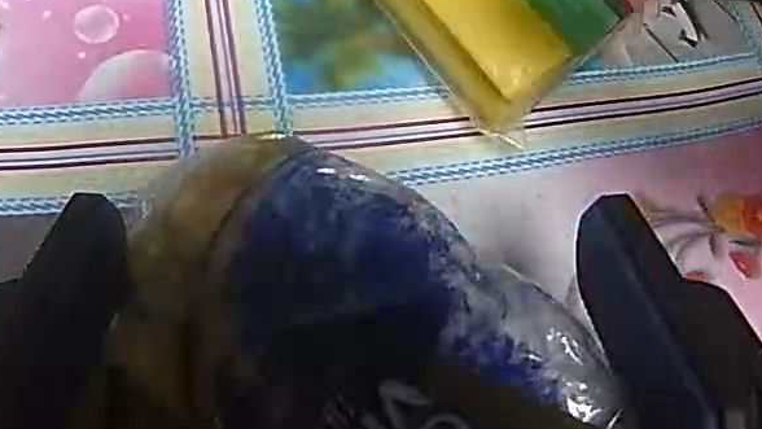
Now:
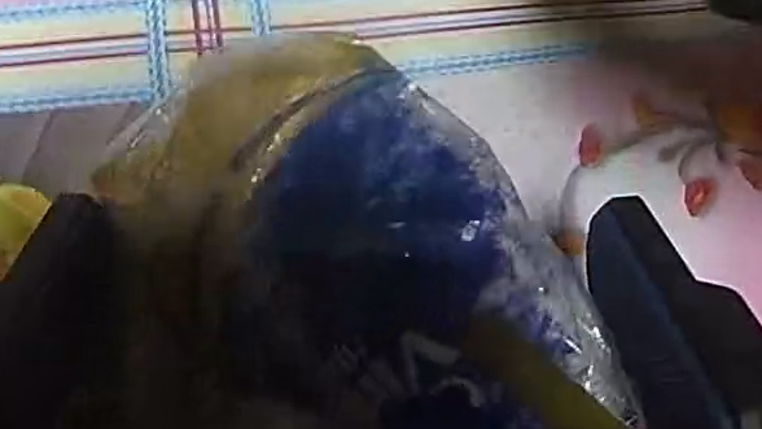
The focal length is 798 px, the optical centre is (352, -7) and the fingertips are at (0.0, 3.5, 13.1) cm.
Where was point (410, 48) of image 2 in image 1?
[424, 154]
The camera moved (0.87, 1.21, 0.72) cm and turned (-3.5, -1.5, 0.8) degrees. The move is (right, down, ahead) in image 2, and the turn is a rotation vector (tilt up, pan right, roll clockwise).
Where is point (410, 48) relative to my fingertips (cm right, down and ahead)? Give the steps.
Match in image 1: (424, 154)
Lens distortion: small
Corrected for the turn = (424, 154) rotated by (3.5, 1.5, -0.8) degrees = (446, 103)
Shift in y = 103 − 48 = 55 px
Pixels from centre = 103 − (-7) = 110 px
Depth = (focal length × move down − pixels from centre × move ahead) ÷ shift = (798 × 1.21 − 110 × 0.72) ÷ 55 = (965.58 − 79.2) ÷ 55 = 886.38 ÷ 55 = 16.1 cm
Right of the camera = (x − centre x) × depth ÷ focal length = (410 − 352) × 16.1 ÷ 798 = 1.2 cm
Down from the camera = (y − centre y) × depth ÷ focal length = (48 − (-7)) × 16.1 ÷ 798 = 1.1 cm
From the fingertips = (right, down, depth) − fingertips = (1.2, 1.1, 16.1) − (0.0, 3.5, 13.1) = (1.2, -2.4, 3.0) cm
Is that point where the fingertips would close? no
